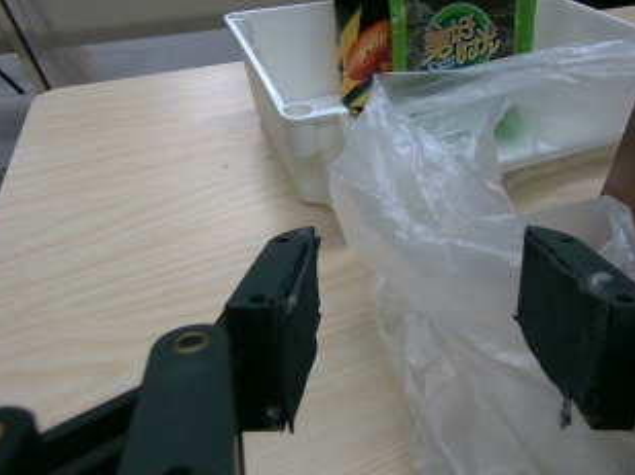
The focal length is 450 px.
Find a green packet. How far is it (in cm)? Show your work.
Location: (465, 21)
Edge pixels: (393, 25), (533, 25)
Size in the image = 533 - 393 = 140 px
Real size ≈ 10.3 cm
Distance from the camera = focal length × real size / size in the image = 450 × 10.3 / 140 = 33.1 cm
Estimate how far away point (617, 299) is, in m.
0.071
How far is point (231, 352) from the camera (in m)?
0.072
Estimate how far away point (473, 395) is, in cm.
17.8
